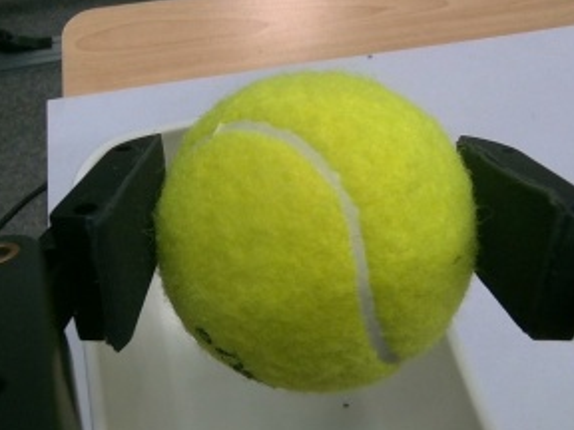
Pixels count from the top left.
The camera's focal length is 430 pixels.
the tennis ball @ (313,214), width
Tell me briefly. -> The true width of the tennis ball @ (313,214) is 6.7cm.
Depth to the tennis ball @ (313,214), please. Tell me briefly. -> Relative to the camera, the tennis ball @ (313,214) sits at a depth of 7.5cm.
